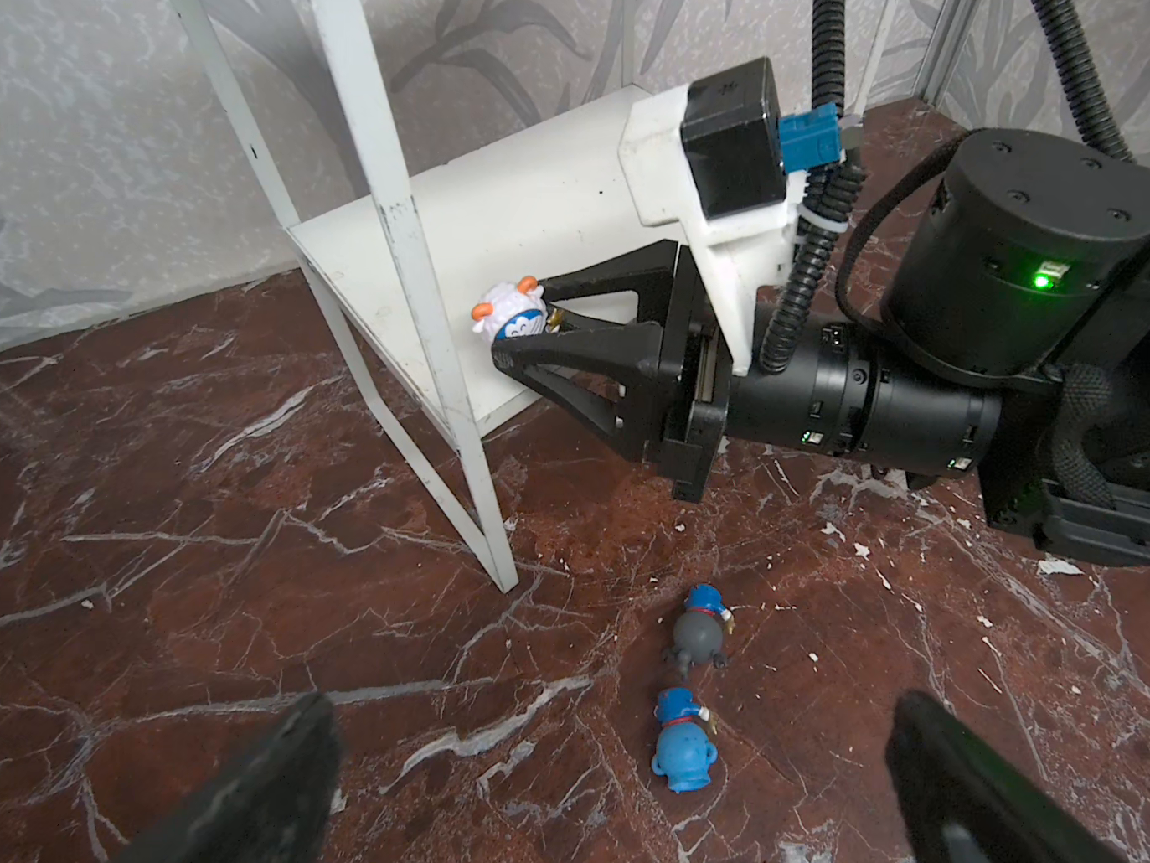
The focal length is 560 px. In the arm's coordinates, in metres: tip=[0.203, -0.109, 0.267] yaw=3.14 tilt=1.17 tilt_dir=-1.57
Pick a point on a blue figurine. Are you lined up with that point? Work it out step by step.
Blue figurine: pixel (681, 744)
Spot straight below the gripper: (606, 858)
Offset right in the picture ≈ 0.040 m
Offset up in the picture ≈ 0.044 m
Picture right, in the arm's axes = (cos(yaw), sin(yaw)) = (cos(3.14), sin(3.14)) = (-1.000, 0.002)
Picture up, in the arm's axes = (-sin(yaw), cos(yaw)) = (-0.002, -1.000)
Move = offset right · picture right + offset up · picture up = 0.040 · (-1.000, 0.002) + 0.044 · (-0.002, -1.000) = (-0.040, -0.044) m
New position = tip + move = (0.203, -0.109) + (-0.040, -0.044) = (0.163, -0.153) m
Distance to move = √((-0.040)² + (-0.044)²) = 0.059 m
Lined up (within 0.02 m)? 0.059 ≥ 0.02, so no
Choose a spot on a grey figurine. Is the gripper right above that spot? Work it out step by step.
Grey figurine: pixel (702, 635)
Spot straight below the gripper: (606, 858)
Offset right in the picture ≈ 0.058 m
Offset up in the picture ≈ 0.098 m
Picture right, in the arm's axes = (cos(yaw), sin(yaw)) = (cos(3.14), sin(3.14)) = (-1.000, 0.002)
Picture up, in the arm's axes = (-sin(yaw), cos(yaw)) = (-0.002, -1.000)
Move = offset right · picture right + offset up · picture up = 0.058 · (-1.000, 0.002) + 0.098 · (-0.002, -1.000) = (-0.058, -0.098) m
New position = tip + move = (0.203, -0.109) + (-0.058, -0.098) = (0.145, -0.207) m
Distance to move = √((-0.058)² + (-0.098)²) = 0.114 m
Lined up (within 0.02 m)? 0.114 ≥ 0.02, so no
